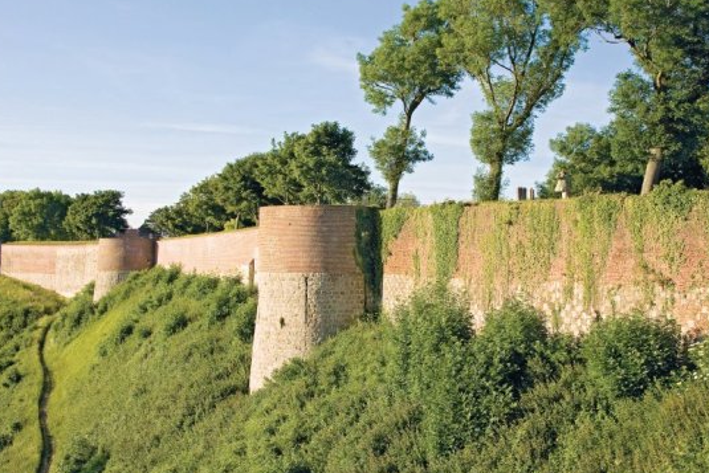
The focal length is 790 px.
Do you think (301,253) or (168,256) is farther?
(168,256)

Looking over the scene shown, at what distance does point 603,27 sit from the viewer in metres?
25.3

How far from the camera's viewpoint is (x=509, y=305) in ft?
65.4

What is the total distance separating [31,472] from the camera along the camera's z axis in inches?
1206

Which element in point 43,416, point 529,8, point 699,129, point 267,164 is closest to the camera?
point 699,129

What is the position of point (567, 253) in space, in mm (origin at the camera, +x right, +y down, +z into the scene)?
(5066, 403, 19022)

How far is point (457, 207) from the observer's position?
23091 mm

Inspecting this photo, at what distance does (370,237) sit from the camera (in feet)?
85.3

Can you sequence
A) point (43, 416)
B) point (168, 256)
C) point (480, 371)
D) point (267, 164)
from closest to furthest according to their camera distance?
1. point (480, 371)
2. point (43, 416)
3. point (168, 256)
4. point (267, 164)

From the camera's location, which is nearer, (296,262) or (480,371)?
(480,371)

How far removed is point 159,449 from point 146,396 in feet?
14.0

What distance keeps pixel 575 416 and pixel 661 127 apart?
10690 mm

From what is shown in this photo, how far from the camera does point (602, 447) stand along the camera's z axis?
592 inches

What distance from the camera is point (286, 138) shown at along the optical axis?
5003 cm

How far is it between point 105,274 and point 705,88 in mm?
34515

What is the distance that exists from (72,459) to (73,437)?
155 centimetres

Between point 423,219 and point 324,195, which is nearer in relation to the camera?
point 423,219

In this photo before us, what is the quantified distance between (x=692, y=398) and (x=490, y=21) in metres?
19.0

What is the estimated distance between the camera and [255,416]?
79.2 feet

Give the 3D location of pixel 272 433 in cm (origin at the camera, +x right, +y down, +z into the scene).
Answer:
(-237, 566, 2276)

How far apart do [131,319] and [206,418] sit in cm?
1417

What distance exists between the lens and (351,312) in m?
25.7

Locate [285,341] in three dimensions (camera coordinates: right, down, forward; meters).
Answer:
(-2.24, 3.37, 25.51)
